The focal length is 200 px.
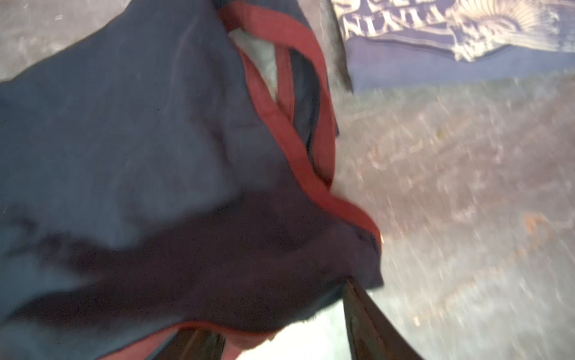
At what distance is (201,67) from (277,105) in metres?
0.066

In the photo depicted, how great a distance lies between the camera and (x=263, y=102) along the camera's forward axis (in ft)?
0.549

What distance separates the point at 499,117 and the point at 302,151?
0.179 metres

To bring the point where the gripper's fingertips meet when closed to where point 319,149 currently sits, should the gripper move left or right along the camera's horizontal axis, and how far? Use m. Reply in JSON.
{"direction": "right", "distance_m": 0.030}

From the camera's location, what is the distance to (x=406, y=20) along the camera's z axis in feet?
0.520

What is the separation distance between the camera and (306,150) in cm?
16.7

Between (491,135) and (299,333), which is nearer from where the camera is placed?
(299,333)

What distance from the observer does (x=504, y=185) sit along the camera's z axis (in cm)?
17.1

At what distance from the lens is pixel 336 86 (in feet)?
0.586

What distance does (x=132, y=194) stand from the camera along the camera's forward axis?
155 mm

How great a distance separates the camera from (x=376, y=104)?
0.177m

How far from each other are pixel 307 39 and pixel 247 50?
0.189 ft

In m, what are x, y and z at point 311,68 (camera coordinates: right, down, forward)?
(0.024, -0.083, 0.169)

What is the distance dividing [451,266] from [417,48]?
6.41 inches

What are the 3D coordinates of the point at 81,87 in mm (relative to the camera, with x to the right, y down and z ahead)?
(-166, -68, 166)

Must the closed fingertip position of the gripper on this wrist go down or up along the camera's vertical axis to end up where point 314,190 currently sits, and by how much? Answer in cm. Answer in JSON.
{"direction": "up", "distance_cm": 3.9}

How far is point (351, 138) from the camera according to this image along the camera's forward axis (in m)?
0.174

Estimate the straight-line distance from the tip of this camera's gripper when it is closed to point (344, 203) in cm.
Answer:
8.6

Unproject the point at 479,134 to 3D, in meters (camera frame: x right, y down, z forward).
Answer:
(0.172, -0.033, 0.176)

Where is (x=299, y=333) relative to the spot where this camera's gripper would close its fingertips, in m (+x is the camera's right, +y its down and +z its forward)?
(0.013, 0.063, 0.061)

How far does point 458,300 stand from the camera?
0.526ft

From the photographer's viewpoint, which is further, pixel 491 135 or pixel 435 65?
pixel 491 135

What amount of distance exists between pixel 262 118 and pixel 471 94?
187 millimetres

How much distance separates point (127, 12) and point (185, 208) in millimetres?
163
